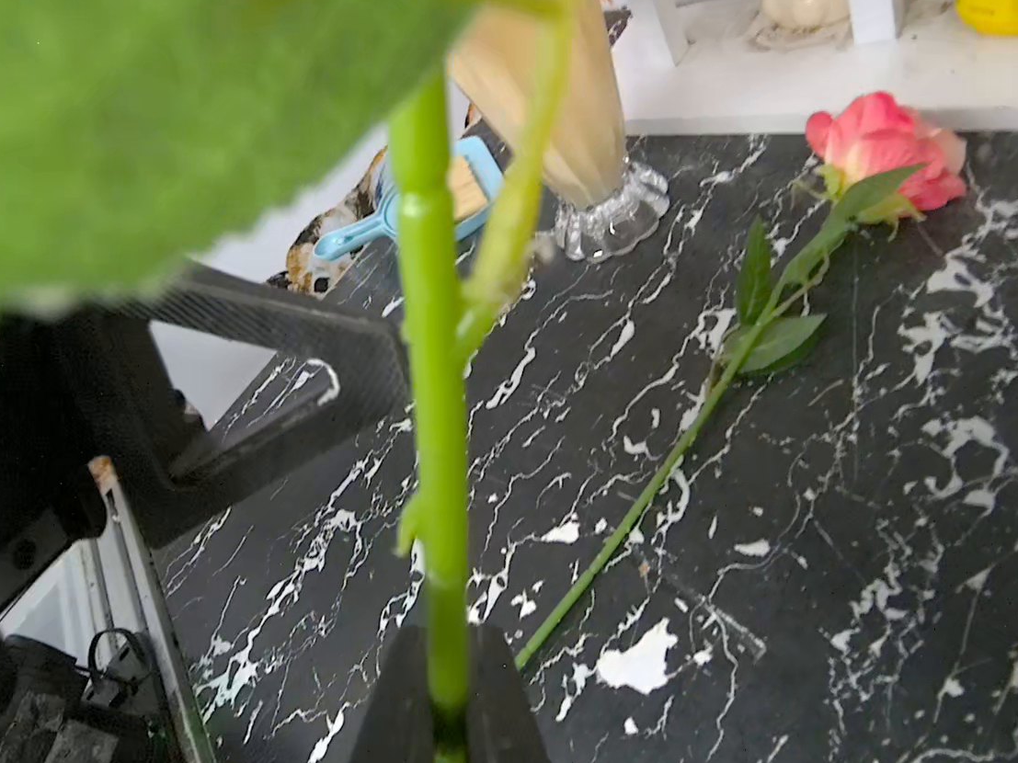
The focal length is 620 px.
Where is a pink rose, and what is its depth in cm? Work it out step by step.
Position in the image: (877, 137)
Edge pixels: (869, 94), (912, 214)
Size in the image = sqrt((912 - 869)^2 + (214 - 94)^2) = 127 px
Real size ≈ 6.6 cm
Depth = focal length * real size / size in the image = 620 * 6.6 / 127 = 32.2 cm
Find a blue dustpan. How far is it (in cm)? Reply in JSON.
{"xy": [338, 240], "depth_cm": 64.1}
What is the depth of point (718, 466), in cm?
33.1
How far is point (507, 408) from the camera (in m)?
0.436
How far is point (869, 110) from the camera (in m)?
0.340
